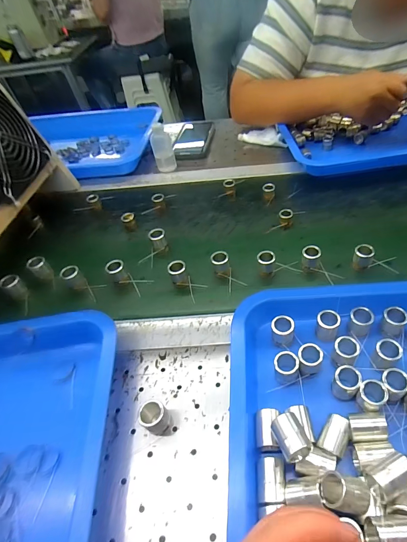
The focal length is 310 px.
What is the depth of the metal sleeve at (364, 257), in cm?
40.6
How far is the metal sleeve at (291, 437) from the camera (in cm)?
25.4
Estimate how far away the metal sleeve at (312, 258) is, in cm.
41.2
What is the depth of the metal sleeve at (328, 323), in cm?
32.9
